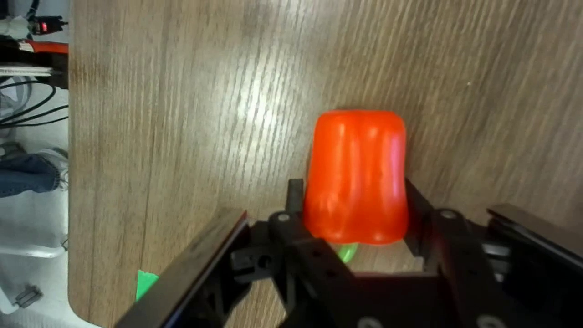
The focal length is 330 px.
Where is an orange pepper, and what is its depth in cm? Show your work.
Position in the image: (357, 168)
Endpoints: (306, 186), (405, 184)
Apparent size = sqrt((405 - 306)^2 + (186 - 184)^2) = 99 px
Actual size ≈ 4.2 cm
Depth = focal length * actual size / apparent size = 330 * 4.2 / 99 = 14.0 cm
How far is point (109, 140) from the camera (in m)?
0.209
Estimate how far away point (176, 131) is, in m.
0.201
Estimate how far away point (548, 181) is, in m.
0.168
